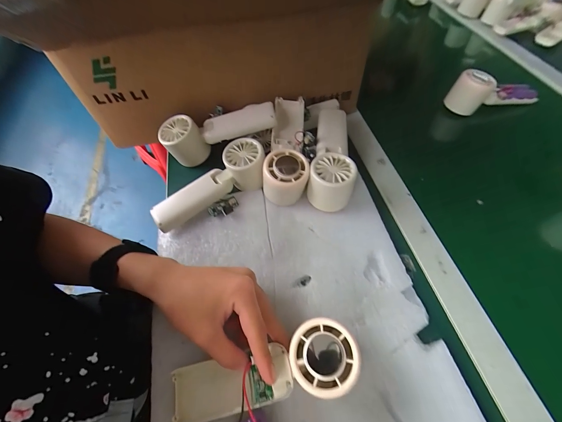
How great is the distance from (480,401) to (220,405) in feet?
0.752

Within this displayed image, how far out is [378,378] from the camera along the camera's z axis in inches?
9.29

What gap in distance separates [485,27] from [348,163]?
0.653 metres

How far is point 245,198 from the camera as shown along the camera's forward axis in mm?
343

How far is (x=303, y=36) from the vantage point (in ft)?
1.065

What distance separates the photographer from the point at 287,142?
35.2cm

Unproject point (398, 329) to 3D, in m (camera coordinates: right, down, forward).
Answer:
(0.119, 0.120, 0.255)

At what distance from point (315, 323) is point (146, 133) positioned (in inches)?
14.36

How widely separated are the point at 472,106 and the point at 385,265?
0.361 metres

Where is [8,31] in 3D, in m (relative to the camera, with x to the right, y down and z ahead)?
(-0.245, -0.162, 0.227)

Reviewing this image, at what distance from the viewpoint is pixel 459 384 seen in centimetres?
23.0

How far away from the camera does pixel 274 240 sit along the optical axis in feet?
1.015

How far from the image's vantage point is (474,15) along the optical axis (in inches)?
25.60

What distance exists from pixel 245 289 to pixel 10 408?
189 mm

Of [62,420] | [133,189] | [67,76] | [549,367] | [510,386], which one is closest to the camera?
[62,420]

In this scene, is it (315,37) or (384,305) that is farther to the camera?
(315,37)

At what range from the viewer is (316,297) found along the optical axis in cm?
27.7

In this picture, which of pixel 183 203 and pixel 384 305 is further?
pixel 183 203

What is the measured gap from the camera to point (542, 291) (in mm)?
481

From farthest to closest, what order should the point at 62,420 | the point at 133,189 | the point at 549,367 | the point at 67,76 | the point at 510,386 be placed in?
the point at 133,189, the point at 549,367, the point at 67,76, the point at 510,386, the point at 62,420

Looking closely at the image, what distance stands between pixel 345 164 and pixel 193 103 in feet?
0.766

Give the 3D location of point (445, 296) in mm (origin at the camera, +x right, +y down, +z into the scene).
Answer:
(185, 96, 283)

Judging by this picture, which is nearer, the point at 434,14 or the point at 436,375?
the point at 436,375
